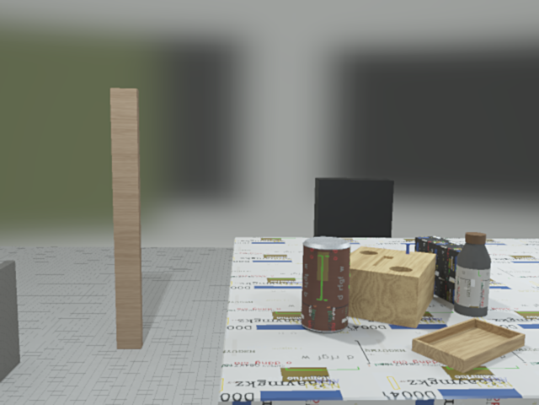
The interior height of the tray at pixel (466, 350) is 1.2 centimeters.
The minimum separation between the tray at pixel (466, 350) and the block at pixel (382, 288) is 4.6 centimeters.
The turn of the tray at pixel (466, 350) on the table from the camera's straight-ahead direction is 54 deg.
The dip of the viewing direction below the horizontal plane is 7 deg.
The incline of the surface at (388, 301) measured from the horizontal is 90 deg.
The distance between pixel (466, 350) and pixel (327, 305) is 18.1 centimeters.
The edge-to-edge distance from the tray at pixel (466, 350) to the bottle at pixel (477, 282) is 4.8 centimeters.
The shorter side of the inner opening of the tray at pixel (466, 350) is 6.5 centimeters.
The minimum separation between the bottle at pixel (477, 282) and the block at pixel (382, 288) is 3.8 centimeters.
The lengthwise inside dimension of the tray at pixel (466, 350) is 12.8 centimeters.
